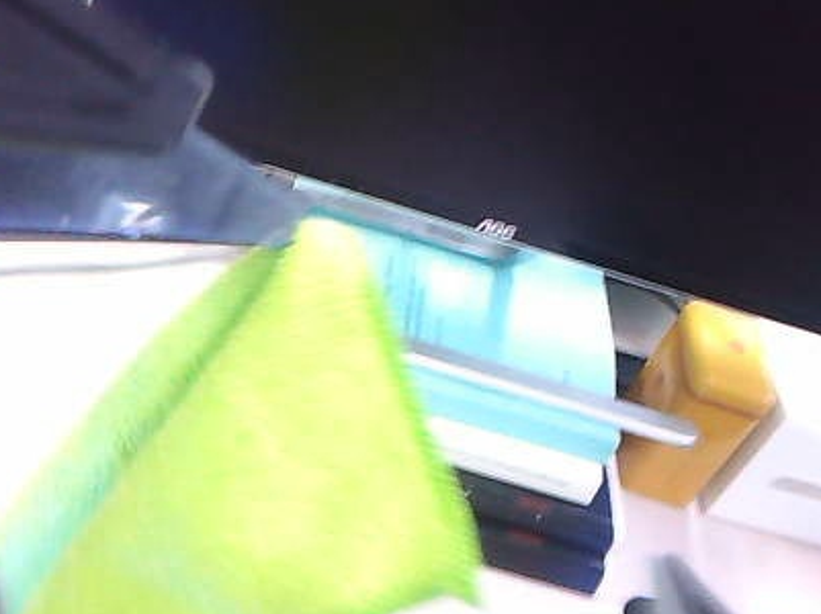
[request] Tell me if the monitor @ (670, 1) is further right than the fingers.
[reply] yes
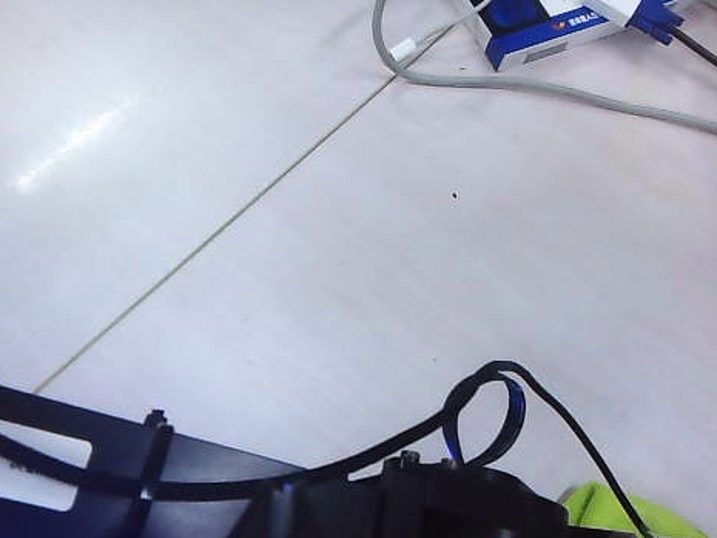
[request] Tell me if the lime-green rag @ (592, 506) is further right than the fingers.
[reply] yes
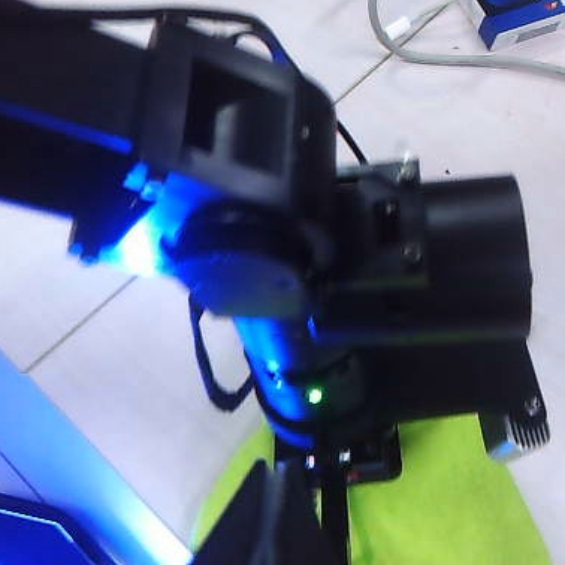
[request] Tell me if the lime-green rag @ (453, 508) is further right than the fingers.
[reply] yes
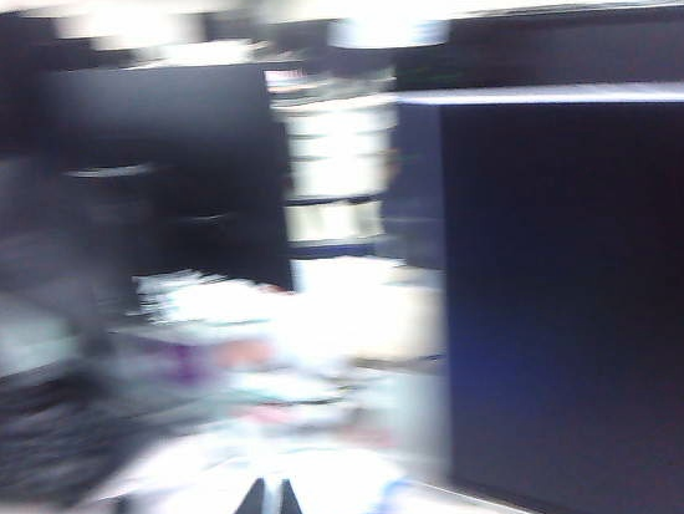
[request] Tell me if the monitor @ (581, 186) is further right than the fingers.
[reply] yes
